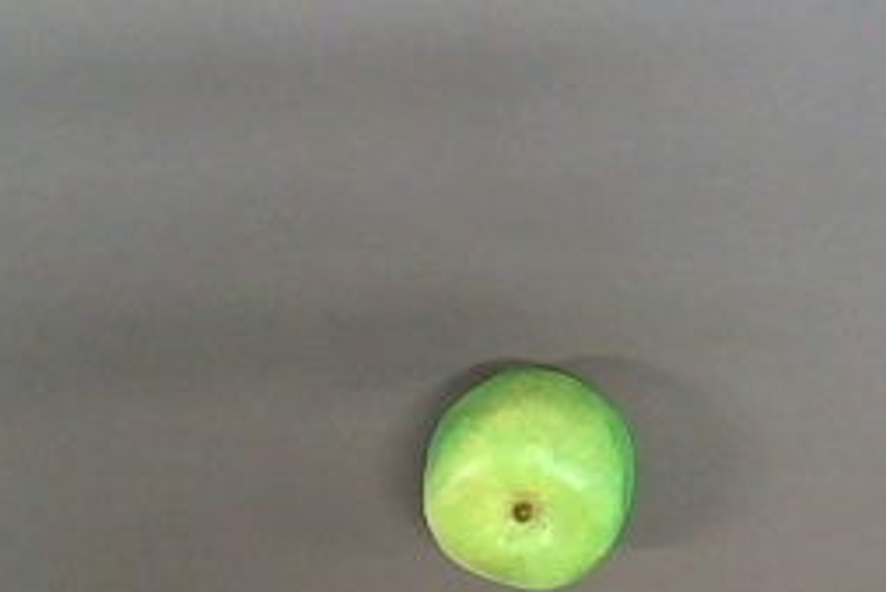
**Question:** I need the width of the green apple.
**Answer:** 7.7 cm

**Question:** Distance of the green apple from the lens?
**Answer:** 48.5 cm

